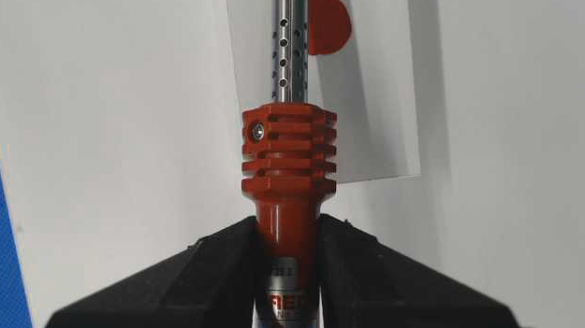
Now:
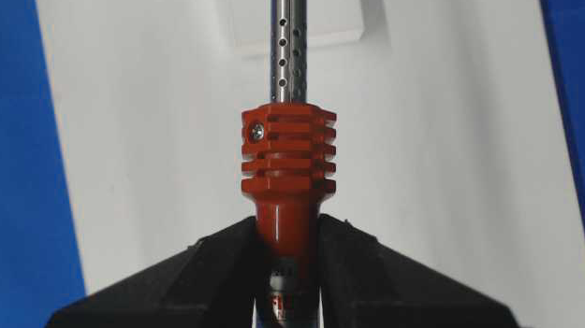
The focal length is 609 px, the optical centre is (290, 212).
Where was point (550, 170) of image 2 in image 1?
out of view
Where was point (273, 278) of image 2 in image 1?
moved
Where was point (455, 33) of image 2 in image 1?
[537, 166]
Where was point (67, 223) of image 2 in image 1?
out of view
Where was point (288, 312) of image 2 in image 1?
moved
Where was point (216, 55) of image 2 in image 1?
[225, 182]
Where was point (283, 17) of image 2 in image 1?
moved
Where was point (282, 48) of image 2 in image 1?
moved
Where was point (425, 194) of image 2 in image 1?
out of view
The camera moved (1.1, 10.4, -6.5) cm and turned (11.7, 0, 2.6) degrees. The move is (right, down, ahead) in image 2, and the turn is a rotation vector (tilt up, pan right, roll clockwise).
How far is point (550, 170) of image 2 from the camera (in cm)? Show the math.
Same point in image 1: out of view, so can't triangulate
Estimated depth ≈ 27.0 cm
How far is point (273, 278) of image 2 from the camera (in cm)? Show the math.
Same point in image 1: it moved, so can't triangulate
Estimated depth ≈ 14.9 cm
